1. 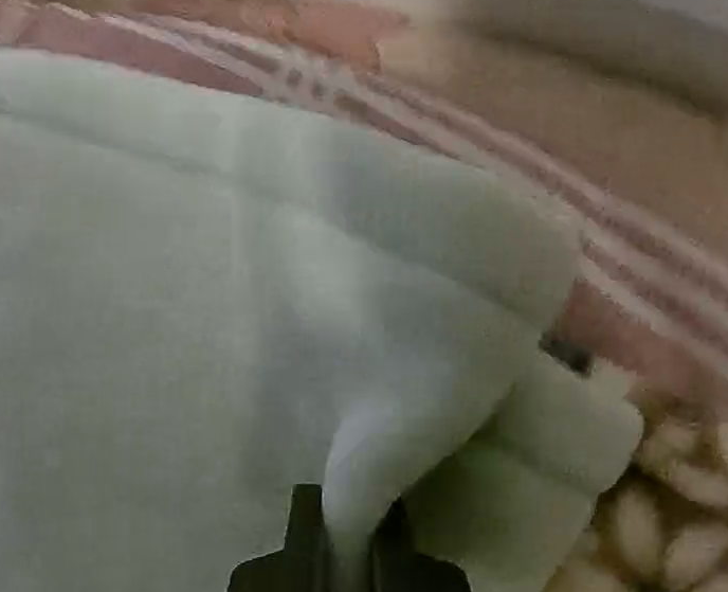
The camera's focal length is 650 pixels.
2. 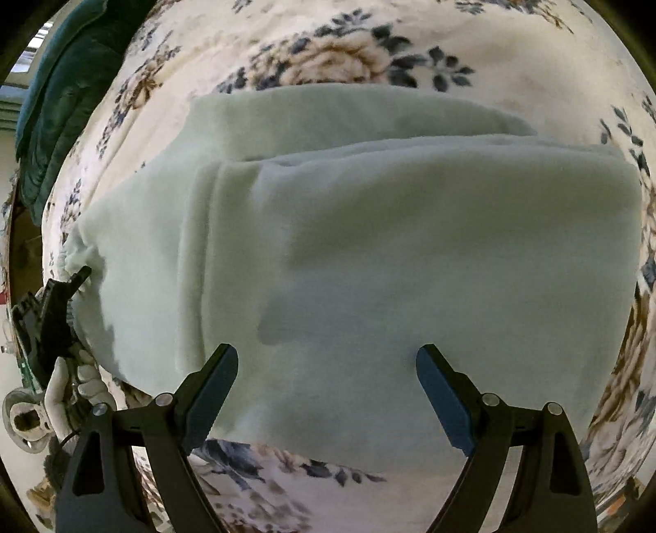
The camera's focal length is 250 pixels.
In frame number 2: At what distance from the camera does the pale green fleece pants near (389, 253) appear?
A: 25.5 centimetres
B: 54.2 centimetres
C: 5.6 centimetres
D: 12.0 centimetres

D

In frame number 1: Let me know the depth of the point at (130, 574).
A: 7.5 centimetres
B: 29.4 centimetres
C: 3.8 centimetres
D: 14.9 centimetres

D

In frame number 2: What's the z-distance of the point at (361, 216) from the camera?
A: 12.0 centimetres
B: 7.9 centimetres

A

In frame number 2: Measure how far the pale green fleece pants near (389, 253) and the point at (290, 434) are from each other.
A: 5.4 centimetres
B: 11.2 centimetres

B

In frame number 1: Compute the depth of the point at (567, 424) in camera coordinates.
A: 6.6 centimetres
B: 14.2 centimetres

B

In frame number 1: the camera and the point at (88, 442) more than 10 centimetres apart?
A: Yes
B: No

A

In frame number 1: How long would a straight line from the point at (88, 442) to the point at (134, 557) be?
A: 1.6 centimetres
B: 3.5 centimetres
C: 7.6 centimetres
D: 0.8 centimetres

B

